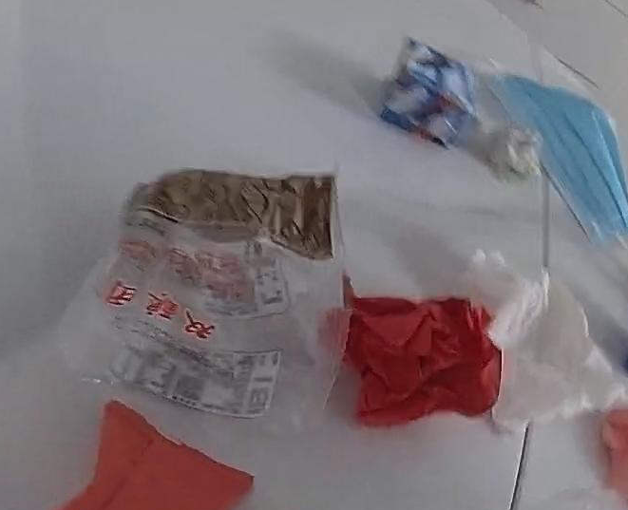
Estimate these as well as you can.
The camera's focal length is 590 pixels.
In this photo, of pixel (308, 203) and pixel (117, 142), the one closer to the camera is pixel (308, 203).
From the look of it, pixel (38, 277) is 21.2 cm from the camera.
Taking depth into account, pixel (613, 453) and pixel (117, 142) are 28.7 cm apart.
